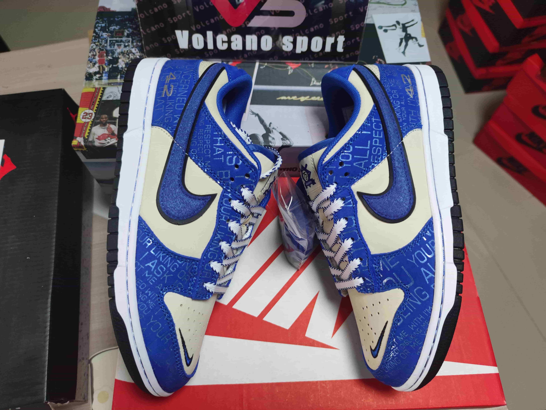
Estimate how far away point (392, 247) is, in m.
0.273
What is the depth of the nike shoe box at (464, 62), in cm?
156.9
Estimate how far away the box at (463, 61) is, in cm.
156.9
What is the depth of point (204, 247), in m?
0.269
